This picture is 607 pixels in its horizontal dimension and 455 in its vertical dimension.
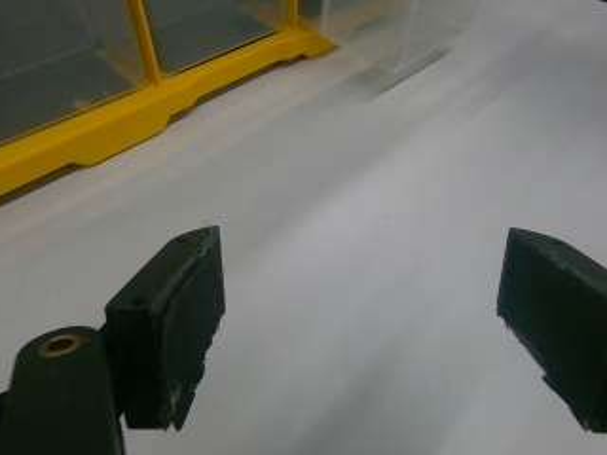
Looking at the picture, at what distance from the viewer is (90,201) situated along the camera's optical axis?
23.6cm

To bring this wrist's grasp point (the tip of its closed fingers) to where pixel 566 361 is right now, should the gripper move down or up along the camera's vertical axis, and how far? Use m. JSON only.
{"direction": "down", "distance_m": 0.018}

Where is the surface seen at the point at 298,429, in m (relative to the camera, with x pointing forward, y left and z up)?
(0.161, 0.002, -0.079)

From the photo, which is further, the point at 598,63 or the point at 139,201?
the point at 598,63

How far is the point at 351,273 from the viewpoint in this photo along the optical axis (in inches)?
8.20

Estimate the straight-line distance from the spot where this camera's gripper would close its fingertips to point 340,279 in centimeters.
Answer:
9.5

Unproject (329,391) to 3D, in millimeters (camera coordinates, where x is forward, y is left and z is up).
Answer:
(171, -11, -68)

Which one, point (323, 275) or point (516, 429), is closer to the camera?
point (516, 429)

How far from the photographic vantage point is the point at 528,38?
1.257 ft

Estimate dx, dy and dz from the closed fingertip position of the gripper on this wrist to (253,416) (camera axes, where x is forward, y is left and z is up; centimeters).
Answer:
(5.2, 3.6, -6.8)

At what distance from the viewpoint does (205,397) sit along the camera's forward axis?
0.556 feet

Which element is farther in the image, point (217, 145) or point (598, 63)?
point (598, 63)

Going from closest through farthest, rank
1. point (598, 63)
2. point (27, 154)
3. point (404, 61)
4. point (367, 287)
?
point (367, 287)
point (27, 154)
point (404, 61)
point (598, 63)

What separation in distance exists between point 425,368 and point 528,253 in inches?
4.21

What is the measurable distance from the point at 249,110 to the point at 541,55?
27.5 centimetres

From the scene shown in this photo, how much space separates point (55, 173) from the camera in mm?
249

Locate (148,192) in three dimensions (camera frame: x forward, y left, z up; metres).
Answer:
(0.241, 0.088, 0.020)

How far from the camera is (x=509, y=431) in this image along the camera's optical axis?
161mm

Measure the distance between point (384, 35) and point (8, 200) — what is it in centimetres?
25.1

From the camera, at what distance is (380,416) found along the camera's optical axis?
164mm

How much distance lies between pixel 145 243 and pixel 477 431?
178 millimetres

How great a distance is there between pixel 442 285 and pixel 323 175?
0.098 meters

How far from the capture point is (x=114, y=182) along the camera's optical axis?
0.805ft

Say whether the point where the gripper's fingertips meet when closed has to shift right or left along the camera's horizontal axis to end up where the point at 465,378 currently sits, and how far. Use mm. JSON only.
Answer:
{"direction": "right", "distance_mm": 55}

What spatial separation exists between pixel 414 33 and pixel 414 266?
173mm

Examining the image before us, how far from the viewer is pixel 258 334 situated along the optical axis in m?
0.187

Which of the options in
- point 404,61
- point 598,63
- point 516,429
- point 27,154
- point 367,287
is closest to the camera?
point 516,429
